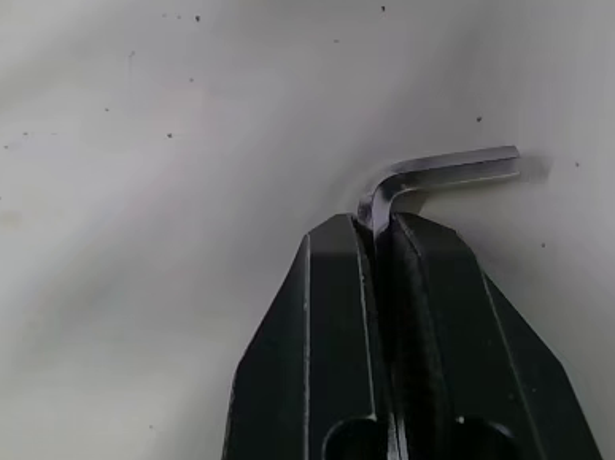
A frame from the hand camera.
Point <194, 53> lies at roughly 11 centimeters from the camera.
Along the camera's viewing axis, point <139, 138> is 11 centimeters out.
Measured from the camera, point <94, 122> is 11 centimeters away.
Measured from the camera, point <116, 283> is 10 centimeters away.
The camera sees point <541, 195> at a depth of 10 centimeters.
Straight-line distance, point <94, 122> to point <194, 53>: 2 centimeters.
The distance between the camera and point <250, 43> comes out to 11 centimeters.
Looking through the camera, point <72, 365> is about 10 centimeters away.
